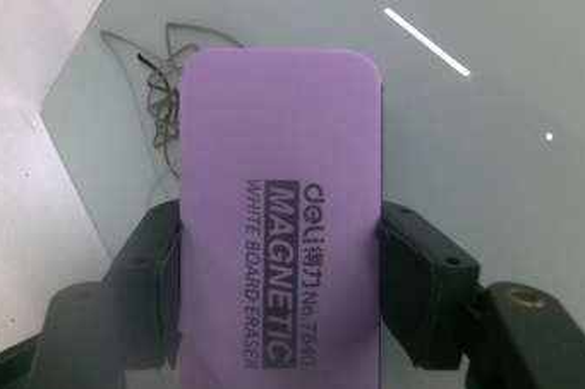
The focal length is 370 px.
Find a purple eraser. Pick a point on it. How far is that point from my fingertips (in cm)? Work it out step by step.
Where the fingertips would meet: at (272, 227), depth ~ 11.2 cm
Purple eraser: at (280, 352), depth ~ 7.7 cm
Forward = object depth - fingertip depth = 7.7 - 11.2 = -3.5 cm
Right of the fingertips ~ -0.1 cm
Down from the fingertips ~ 2.4 cm
Straight-line distance = sqrt(forward**2 + right**2 + down**2) = sqrt((-3.5)**2 + (-0.1)**2 + 2.4**2) = 4.2 cm
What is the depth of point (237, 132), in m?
0.08
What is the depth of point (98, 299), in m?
0.06
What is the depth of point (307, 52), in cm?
7.9
